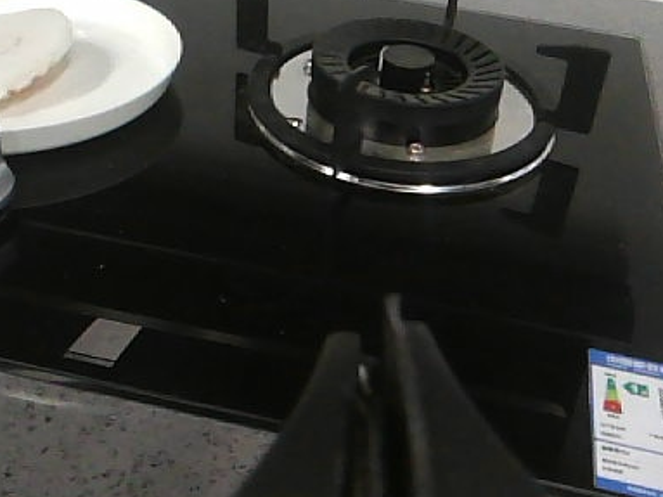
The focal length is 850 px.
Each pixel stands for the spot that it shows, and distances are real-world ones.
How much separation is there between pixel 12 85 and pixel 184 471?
0.233 m

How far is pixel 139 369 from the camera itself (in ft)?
1.053

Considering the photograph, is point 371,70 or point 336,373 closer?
point 336,373

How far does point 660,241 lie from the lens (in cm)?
40.7

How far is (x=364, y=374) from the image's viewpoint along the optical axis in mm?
101

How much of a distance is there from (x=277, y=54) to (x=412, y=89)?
0.098 m

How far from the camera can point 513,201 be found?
42.3 centimetres

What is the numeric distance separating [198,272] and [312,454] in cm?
28.5

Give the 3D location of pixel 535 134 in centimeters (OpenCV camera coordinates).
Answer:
(11.1, -6.2, 45.6)

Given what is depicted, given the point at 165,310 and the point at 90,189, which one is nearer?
the point at 165,310

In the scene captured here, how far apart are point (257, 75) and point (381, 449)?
406 millimetres

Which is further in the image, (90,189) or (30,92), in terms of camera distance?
(30,92)

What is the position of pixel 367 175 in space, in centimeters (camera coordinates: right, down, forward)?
(1.8, -3.6, 42.0)

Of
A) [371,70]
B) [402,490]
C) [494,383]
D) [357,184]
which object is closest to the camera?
[402,490]

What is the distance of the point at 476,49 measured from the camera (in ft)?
1.605

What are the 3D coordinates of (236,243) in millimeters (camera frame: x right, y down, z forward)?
(-42, -2, 380)

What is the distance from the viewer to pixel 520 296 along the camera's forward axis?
366mm

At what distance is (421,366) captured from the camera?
0.101 m

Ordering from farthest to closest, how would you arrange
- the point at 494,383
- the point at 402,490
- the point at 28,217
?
the point at 28,217 > the point at 494,383 > the point at 402,490

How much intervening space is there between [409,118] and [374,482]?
349mm

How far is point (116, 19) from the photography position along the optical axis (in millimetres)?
517

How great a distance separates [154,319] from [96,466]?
0.213ft

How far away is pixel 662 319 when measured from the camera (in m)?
0.362
